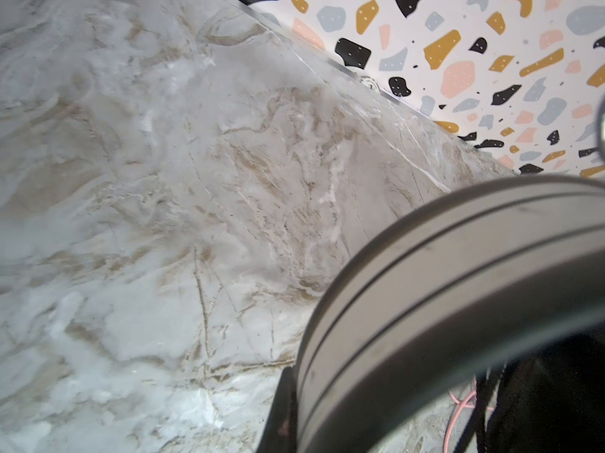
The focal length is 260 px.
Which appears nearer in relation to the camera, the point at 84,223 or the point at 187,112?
the point at 84,223

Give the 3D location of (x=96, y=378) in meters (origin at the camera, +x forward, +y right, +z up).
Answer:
(0.186, -0.150, -0.104)

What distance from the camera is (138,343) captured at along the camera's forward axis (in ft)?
0.66

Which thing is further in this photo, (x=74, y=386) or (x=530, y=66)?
(x=530, y=66)

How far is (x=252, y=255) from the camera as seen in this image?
0.847 ft

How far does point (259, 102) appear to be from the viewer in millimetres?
309

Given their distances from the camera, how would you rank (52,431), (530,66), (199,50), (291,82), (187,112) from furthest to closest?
(530,66) → (291,82) → (199,50) → (187,112) → (52,431)

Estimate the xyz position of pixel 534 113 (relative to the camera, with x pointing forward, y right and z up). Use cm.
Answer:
(45.6, 41.5, 18.8)

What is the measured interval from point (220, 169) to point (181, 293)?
11.8 cm

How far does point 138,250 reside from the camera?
21.9 centimetres

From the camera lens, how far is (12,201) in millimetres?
194

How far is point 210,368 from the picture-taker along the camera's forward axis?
0.713ft

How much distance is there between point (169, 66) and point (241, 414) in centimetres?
32.0

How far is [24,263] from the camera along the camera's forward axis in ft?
0.61

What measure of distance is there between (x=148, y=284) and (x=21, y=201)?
10.3 centimetres

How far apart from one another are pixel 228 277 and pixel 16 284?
14.2 centimetres

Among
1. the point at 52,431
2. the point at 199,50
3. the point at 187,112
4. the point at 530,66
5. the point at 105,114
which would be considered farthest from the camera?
the point at 530,66

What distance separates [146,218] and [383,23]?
0.38m

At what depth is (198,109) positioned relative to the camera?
0.897ft

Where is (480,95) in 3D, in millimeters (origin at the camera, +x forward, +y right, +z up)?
(440, 306, 209)

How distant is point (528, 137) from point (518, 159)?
6.8cm

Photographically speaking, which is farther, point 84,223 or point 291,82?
point 291,82

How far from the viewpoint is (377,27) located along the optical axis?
1.215 feet
